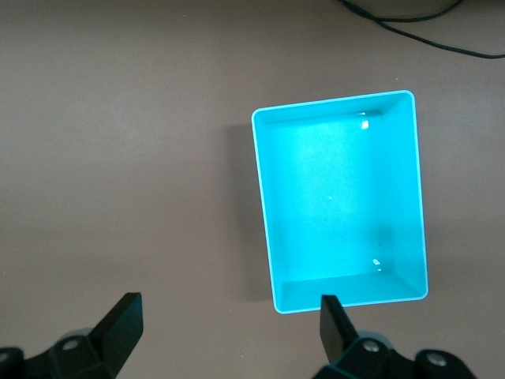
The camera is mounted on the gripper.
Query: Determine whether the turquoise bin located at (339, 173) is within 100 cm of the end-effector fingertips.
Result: yes
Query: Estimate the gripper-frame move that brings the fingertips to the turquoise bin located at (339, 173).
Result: right: 16.9 cm, up: 4.6 cm and forward: 39.7 cm
